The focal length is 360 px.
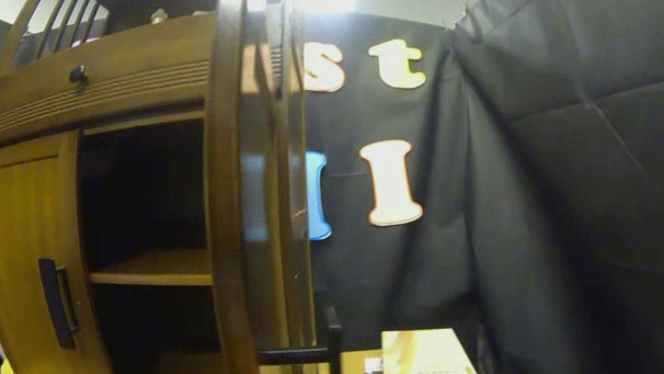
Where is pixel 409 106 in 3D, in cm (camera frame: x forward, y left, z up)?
(124.1, -27.9, 33.9)

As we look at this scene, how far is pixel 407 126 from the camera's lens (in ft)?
4.010

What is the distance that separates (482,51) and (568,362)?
111.8 centimetres

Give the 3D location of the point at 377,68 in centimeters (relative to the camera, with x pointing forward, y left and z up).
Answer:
(127.1, -16.8, 51.9)

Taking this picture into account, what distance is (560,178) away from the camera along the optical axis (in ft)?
2.260

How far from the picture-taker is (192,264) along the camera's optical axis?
0.456 meters

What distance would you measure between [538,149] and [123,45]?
0.899 m

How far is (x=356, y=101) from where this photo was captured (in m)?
1.222

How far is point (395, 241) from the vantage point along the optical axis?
3.760ft

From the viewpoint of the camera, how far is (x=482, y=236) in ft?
3.283

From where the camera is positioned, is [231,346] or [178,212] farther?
[178,212]

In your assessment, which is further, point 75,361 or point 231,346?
point 75,361

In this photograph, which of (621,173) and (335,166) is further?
(335,166)

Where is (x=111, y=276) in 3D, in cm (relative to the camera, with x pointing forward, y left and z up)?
(37.9, 29.1, -12.2)

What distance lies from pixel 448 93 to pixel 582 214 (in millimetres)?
784

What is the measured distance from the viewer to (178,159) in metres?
0.714

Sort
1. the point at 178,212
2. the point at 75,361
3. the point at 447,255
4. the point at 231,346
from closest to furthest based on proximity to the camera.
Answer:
the point at 231,346 → the point at 75,361 → the point at 178,212 → the point at 447,255

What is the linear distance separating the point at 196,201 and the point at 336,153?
0.572 meters

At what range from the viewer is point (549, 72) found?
70.7 cm

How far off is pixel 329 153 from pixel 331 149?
1.5 centimetres

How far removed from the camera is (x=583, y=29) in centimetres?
55.8

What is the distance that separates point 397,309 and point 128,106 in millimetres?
1072

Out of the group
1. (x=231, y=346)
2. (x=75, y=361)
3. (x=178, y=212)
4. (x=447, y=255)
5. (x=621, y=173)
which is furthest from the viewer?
(x=447, y=255)
